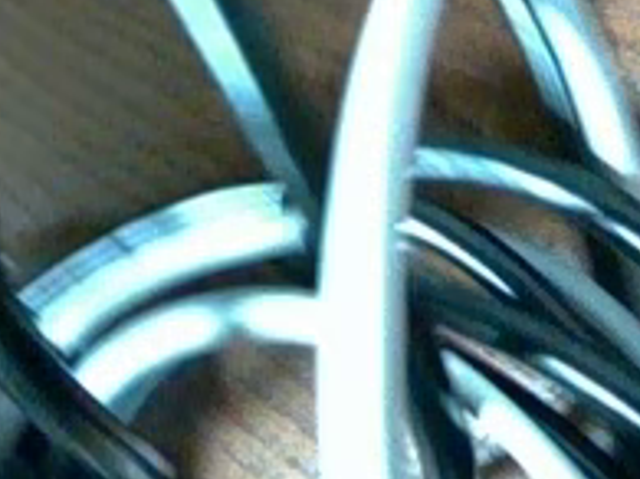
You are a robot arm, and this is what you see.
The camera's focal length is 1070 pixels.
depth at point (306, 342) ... 12 cm
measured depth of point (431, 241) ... 10 cm
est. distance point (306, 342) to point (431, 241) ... 3 cm
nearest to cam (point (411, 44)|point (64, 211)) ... point (411, 44)
